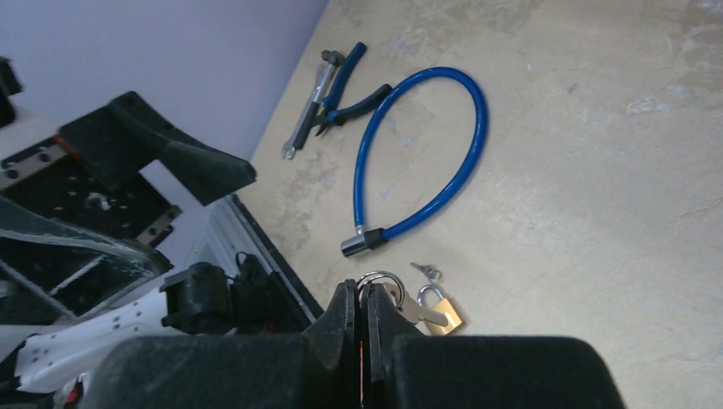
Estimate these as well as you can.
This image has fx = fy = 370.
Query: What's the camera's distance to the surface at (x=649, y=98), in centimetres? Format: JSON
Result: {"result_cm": 30.3}
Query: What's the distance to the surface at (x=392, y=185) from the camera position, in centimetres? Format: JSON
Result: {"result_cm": 46.7}
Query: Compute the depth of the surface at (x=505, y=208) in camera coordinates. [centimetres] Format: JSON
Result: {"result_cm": 36.6}
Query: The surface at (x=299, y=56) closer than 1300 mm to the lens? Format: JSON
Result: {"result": true}
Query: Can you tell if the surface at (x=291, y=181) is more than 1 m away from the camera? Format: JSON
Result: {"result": false}
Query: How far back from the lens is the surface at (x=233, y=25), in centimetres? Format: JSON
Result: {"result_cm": 60.5}
